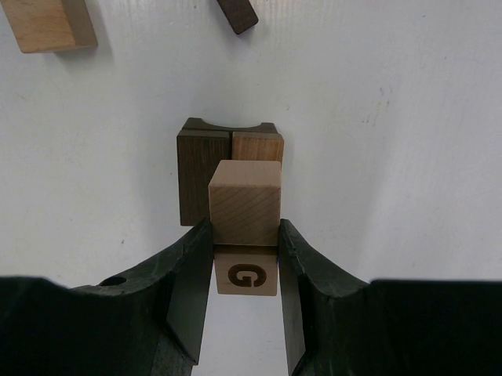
Tell me how far into the scene the light tan block at pixel (245, 187) sits, measured from the camera. Answer in metres.
Answer: 0.125
i wonder if the light tan block at pixel (245, 187) is wider than 0.05 metres
Answer: No.
What's the depth of the plain tan cube at pixel (45, 25) in this frame in metres?
Answer: 0.157
